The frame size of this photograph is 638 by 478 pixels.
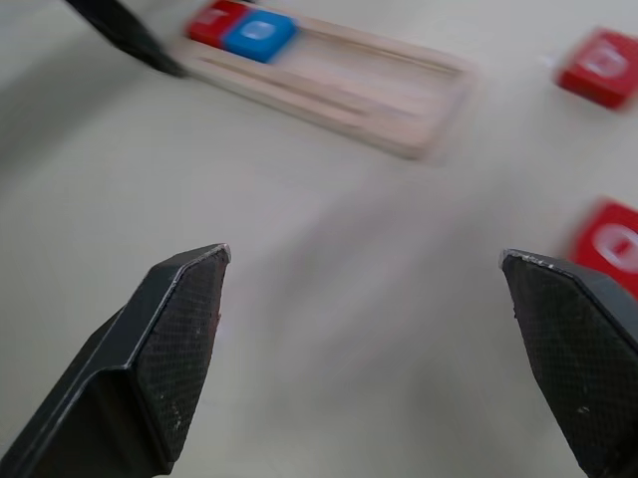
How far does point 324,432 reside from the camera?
121 millimetres

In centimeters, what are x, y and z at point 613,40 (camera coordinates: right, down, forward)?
(13.1, -8.7, 17.0)

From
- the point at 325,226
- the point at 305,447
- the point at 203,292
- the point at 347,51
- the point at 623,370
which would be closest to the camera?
the point at 623,370

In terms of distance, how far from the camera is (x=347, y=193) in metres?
0.16

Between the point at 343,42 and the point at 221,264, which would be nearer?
the point at 221,264

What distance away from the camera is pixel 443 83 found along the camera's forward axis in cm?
18.2

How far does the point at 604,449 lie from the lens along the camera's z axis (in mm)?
64

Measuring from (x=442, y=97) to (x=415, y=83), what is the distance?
0.02 metres

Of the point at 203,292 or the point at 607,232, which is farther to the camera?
the point at 607,232

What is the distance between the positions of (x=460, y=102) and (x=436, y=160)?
0.115 ft

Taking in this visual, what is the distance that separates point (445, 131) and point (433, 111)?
0.01m

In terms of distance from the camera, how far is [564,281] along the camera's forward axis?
0.08 metres

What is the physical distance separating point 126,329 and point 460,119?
0.517 feet

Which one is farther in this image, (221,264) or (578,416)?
(221,264)

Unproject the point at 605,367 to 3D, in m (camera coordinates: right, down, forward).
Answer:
(0.048, 0.021, 0.064)

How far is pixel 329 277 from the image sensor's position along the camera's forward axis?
149 mm

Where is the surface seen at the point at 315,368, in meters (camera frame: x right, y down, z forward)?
(0.001, 0.044, 0.133)

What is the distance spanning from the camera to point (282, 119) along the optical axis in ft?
0.62

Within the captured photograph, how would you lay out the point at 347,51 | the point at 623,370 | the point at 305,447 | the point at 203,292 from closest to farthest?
1. the point at 623,370
2. the point at 203,292
3. the point at 305,447
4. the point at 347,51

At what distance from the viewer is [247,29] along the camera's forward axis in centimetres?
22.4

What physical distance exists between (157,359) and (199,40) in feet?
0.73

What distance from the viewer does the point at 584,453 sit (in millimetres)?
68
